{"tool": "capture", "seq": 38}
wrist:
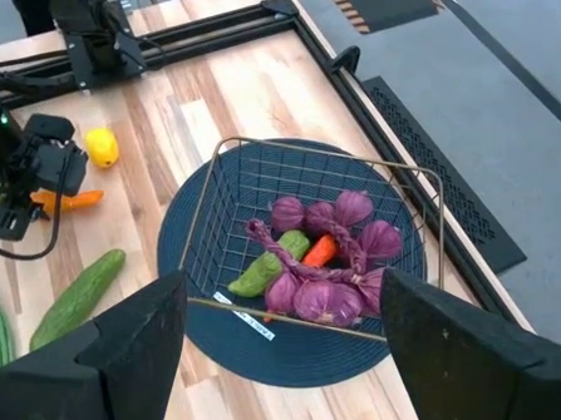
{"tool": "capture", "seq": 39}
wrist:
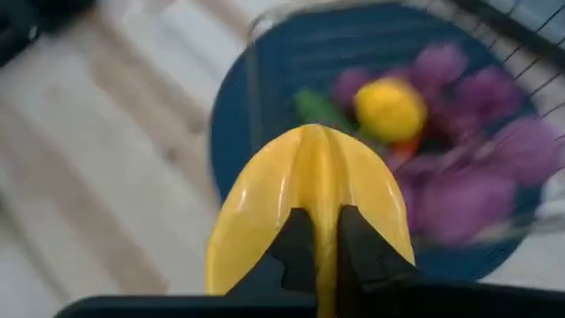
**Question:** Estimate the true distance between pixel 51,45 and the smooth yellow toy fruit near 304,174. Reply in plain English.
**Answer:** Going straight from pixel 51,45 to the smooth yellow toy fruit near 304,174 covers 54.3 centimetres.

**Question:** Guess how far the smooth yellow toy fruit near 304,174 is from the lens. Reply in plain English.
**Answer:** The camera is separated from the smooth yellow toy fruit near 304,174 by 11.2 centimetres.

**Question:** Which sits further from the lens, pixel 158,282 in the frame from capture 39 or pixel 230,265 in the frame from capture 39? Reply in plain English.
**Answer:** Of the two, pixel 230,265 in the frame from capture 39 and pixel 158,282 in the frame from capture 39, the farther is pixel 158,282 in the frame from capture 39.

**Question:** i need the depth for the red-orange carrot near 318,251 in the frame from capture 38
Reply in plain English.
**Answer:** Looking through the camera, the red-orange carrot near 318,251 in the frame from capture 38 is about 55.8 centimetres away.

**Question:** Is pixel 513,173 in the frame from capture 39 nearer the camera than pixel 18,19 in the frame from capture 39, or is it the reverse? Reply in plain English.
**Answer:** Comparing pixel 513,173 in the frame from capture 39 and pixel 18,19 in the frame from capture 39, the smaller distance from the camera belongs to pixel 513,173 in the frame from capture 39.

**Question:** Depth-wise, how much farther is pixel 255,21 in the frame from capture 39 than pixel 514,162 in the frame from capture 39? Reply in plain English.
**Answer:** Pixel 255,21 in the frame from capture 39 is more remote from the camera than pixel 514,162 in the frame from capture 39 by 21.9 centimetres.

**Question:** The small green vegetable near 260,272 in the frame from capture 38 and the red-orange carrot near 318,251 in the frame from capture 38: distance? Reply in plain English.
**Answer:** The real-world distance between the small green vegetable near 260,272 in the frame from capture 38 and the red-orange carrot near 318,251 in the frame from capture 38 is approximately 8.9 centimetres.

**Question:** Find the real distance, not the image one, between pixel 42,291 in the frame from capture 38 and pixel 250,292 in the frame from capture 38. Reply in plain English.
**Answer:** The Euclidean distance from pixel 42,291 in the frame from capture 38 to pixel 250,292 in the frame from capture 38 measures 29.2 centimetres.

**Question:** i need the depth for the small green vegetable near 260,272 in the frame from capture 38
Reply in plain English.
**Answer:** The z-distance from the camera to the small green vegetable near 260,272 in the frame from capture 38 is 52.0 centimetres.

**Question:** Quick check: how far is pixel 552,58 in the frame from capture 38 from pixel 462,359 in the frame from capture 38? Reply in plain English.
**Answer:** The distance of pixel 552,58 in the frame from capture 38 from pixel 462,359 in the frame from capture 38 is about 263.2 centimetres.

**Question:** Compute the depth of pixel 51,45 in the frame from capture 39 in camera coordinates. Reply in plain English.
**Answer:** The depth at pixel 51,45 in the frame from capture 39 is 49.7 centimetres.

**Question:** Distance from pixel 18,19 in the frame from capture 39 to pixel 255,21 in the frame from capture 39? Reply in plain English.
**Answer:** From pixel 255,21 in the frame from capture 39 to pixel 18,19 in the frame from capture 39 it is 33.3 centimetres.

